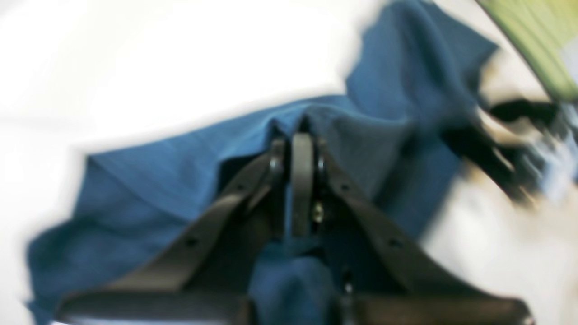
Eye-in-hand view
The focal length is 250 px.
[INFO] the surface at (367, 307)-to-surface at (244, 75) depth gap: 277 mm
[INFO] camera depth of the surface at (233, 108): 300 mm
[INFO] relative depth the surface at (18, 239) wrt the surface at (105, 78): -68 mm
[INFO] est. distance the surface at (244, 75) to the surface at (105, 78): 164 mm
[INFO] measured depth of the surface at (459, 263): 265 mm
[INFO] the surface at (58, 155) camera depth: 252 mm
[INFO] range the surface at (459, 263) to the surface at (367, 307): 293 mm
